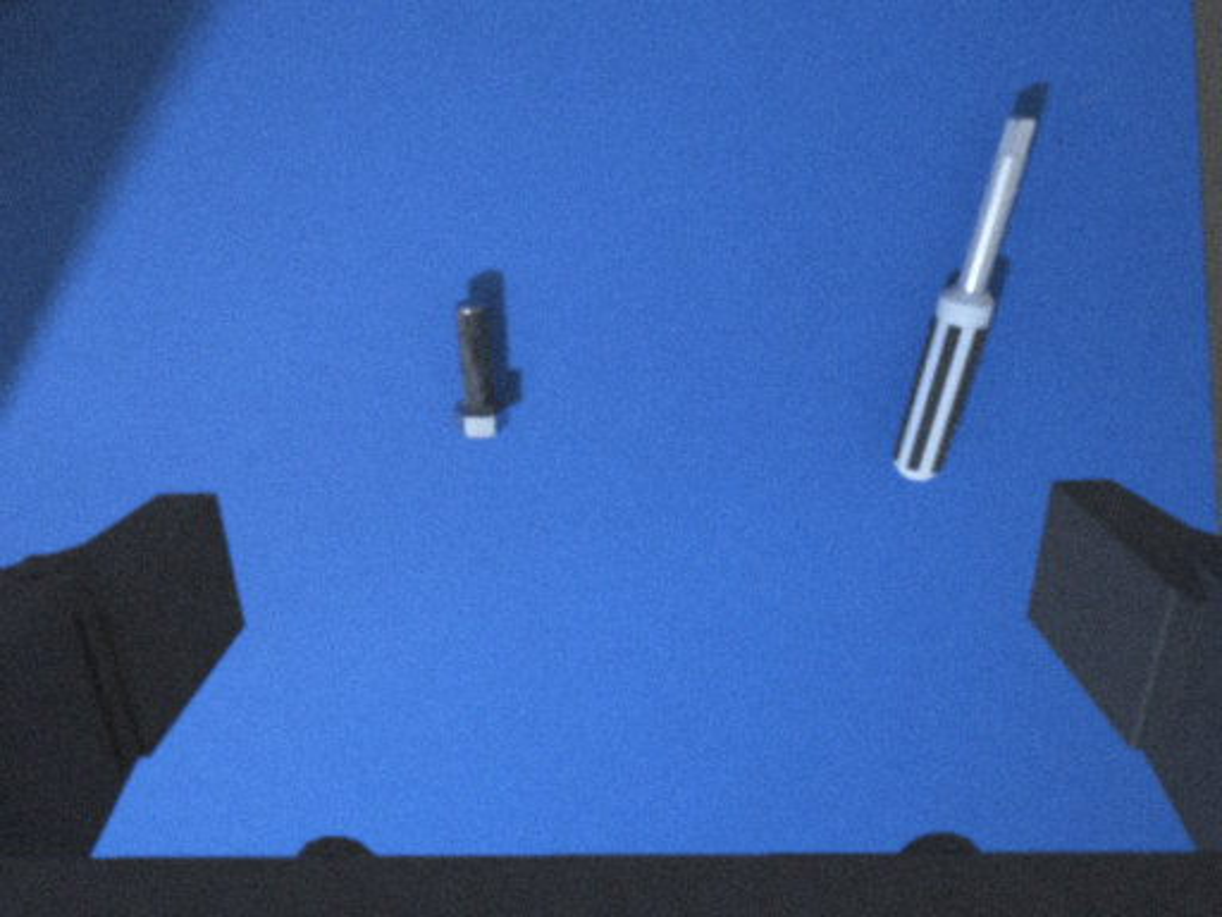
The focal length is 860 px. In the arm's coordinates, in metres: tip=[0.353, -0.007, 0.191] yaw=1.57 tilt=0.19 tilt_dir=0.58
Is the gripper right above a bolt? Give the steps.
Bolt: at (476, 376)
Where the gripper would land: (563, 198)
Gap right in the image: about -0.030 m
Gap up in the image: about -0.050 m
Image right, in the arm's axes = (cos(yaw), sin(yaw)) = (cos(1.57), sin(1.57)) = (0.001, 1.000)
Image up, in the arm's axes = (-sin(yaw), cos(yaw)) = (-1.000, 0.001)
Move = gap right * image right + gap up * image up = -0.030 * (0.001, 1.000) + (-0.050) * (-1.000, 0.001) = (0.050, -0.030) m
Target = tip + move = (0.353, -0.007) + (0.050, -0.030) = (0.403, -0.037) m
Distance to move = sqrt(0.050^2 + (-0.030)^2) = 0.058 m
Lined up (within 0.02 m)? 0.058 >= 0.02, so no
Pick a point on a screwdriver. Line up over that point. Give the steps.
Screwdriver: at (960, 323)
Where the gripper would land: (563, 198)
Gap right in the image: about 0.121 m
Gap up in the image: about -0.040 m
Image right, in the arm's axes = (cos(yaw), sin(yaw)) = (cos(1.57), sin(1.57)) = (0.001, 1.000)
Image up, in the arm's axes = (-sin(yaw), cos(yaw)) = (-1.000, 0.001)
Move = gap right * image right + gap up * image up = 0.121 * (0.001, 1.000) + (-0.040) * (-1.000, 0.001) = (0.040, 0.121) m
Target = tip + move = (0.353, -0.007) + (0.040, 0.121) = (0.393, 0.114) m
Distance to move = sqrt(0.040^2 + 0.121^2) = 0.127 m
Already lined up (within 0.02 m)? 0.127 >= 0.02, so no
